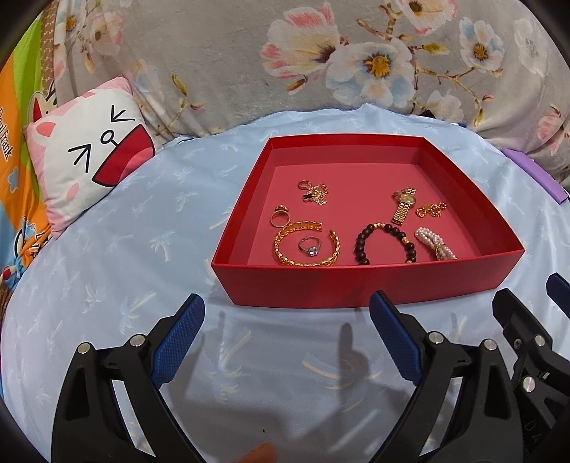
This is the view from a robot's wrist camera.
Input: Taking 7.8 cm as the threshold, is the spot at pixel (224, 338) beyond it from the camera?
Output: Yep.
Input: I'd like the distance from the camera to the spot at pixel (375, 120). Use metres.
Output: 0.391 m.
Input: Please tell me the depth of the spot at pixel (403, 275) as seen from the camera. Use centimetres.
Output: 11.5 cm.
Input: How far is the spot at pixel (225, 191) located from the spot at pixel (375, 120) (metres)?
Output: 0.339 m.
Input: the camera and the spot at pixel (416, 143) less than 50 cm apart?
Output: Yep.
